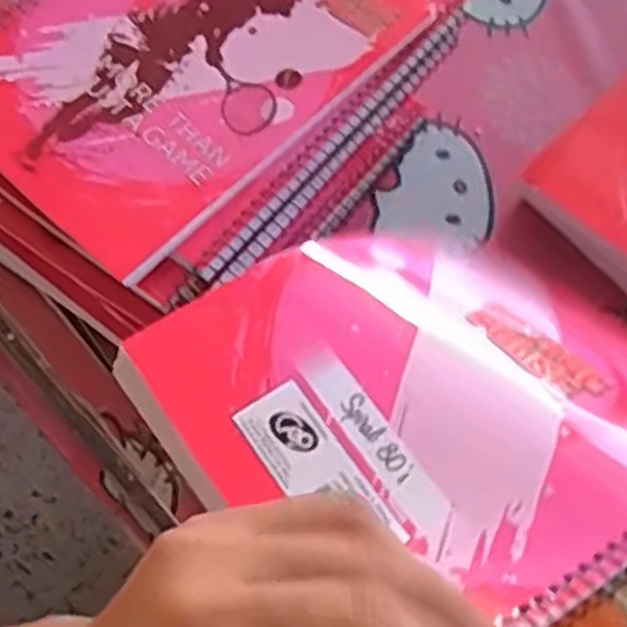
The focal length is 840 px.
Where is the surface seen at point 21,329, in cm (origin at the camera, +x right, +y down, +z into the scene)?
(-14.5, 0.8, 40.7)

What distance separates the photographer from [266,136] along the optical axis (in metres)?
0.380

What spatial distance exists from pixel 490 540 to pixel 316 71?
0.232 m

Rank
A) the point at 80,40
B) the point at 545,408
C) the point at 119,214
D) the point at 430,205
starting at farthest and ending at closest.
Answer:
1. the point at 430,205
2. the point at 80,40
3. the point at 119,214
4. the point at 545,408

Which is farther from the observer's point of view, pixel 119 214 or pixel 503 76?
pixel 503 76

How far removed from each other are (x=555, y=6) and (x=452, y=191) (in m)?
0.147

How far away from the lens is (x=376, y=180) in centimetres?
45.0

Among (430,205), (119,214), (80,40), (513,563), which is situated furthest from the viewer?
(430,205)

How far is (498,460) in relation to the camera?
27.1 centimetres

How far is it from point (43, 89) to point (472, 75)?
23.8 centimetres

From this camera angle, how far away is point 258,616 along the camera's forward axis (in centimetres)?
18.5

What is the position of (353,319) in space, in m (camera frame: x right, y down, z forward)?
(0.013, 0.003, 0.289)

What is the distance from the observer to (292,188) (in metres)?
0.378

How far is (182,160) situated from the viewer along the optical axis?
372 mm

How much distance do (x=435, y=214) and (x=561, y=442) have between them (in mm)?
196

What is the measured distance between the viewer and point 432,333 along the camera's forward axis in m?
0.290

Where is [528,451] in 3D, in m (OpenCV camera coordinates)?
(0.069, 0.045, 0.274)

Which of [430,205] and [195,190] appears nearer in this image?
[195,190]

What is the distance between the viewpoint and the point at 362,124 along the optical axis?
0.397 metres

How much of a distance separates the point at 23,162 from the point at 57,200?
2.5 cm

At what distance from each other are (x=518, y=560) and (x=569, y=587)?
0.63 inches

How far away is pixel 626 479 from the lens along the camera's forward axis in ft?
0.895
